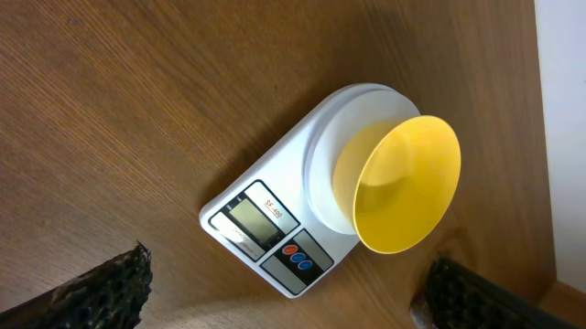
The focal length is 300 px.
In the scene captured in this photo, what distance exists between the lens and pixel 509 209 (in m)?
0.534

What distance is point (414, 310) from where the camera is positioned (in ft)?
1.502

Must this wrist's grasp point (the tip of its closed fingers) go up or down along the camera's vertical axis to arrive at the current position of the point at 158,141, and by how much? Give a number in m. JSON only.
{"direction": "up", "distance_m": 0.051}

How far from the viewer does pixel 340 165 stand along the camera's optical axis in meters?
0.249

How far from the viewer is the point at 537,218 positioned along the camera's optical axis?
2.010 feet

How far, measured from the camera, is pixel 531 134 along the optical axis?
49.3 centimetres

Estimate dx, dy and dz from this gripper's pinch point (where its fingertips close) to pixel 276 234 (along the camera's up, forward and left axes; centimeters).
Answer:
(-3.0, 17.9, 1.4)

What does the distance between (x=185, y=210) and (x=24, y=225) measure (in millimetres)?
103

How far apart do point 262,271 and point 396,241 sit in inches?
5.07

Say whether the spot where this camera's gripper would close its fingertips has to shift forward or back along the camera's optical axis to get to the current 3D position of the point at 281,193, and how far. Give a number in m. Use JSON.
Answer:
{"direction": "forward", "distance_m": 0.164}

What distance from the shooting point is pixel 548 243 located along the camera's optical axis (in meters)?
0.683

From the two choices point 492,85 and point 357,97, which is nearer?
point 357,97

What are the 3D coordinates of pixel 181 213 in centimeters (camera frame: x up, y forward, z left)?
(-4.0, 24.6, 9.3)

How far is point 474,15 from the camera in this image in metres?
0.344

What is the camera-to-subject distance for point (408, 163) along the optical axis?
11.49 inches

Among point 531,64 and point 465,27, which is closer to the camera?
point 465,27

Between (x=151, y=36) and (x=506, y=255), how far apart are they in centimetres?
70.7

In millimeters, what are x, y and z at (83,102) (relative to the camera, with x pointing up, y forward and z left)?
(41, 193, 137)

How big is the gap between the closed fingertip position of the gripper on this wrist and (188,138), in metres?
0.167

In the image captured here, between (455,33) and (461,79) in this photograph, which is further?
(461,79)

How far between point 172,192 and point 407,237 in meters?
0.209

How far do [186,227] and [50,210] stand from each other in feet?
0.305

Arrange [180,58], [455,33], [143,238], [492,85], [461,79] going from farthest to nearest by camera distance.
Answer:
[492,85]
[461,79]
[455,33]
[143,238]
[180,58]

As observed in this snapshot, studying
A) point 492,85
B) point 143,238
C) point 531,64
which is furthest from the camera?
point 531,64

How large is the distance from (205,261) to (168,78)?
0.161 meters

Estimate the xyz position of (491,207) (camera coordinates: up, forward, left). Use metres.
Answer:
(-0.073, 0.501, -0.336)

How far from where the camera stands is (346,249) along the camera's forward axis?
0.321 m
